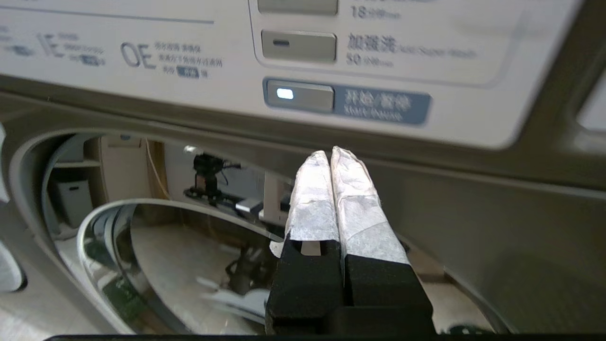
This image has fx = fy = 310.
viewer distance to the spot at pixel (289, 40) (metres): 0.118
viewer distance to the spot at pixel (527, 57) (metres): 0.100
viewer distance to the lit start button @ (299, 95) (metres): 0.132
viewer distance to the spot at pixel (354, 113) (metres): 0.130
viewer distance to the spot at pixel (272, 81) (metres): 0.131
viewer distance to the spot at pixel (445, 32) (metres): 0.102
